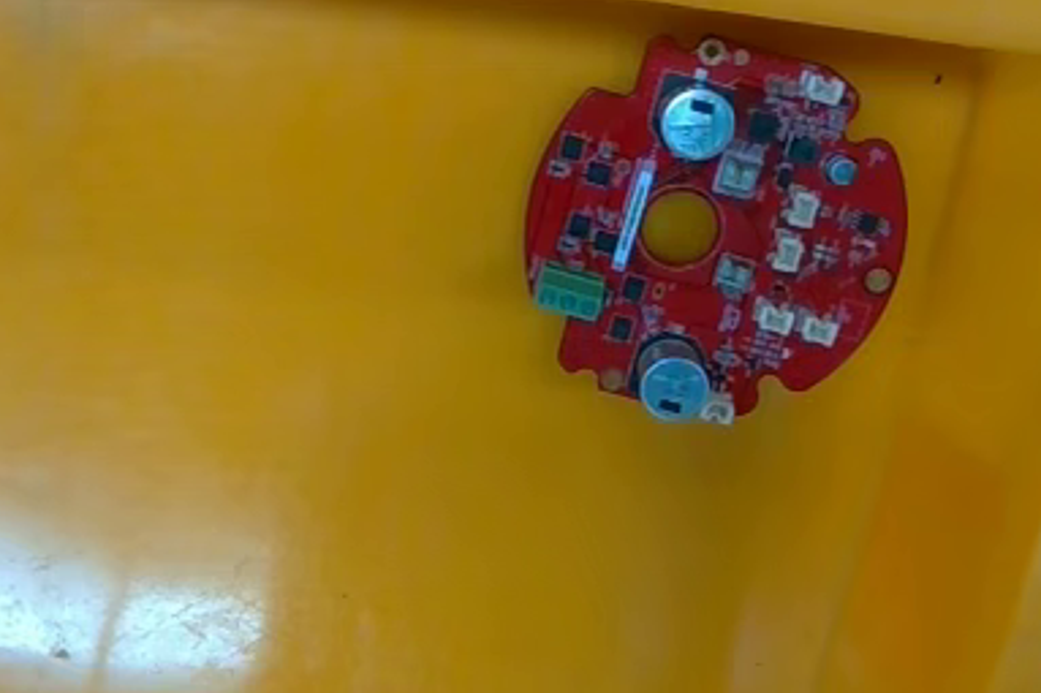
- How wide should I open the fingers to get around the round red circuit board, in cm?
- Roughly 9.1 cm.
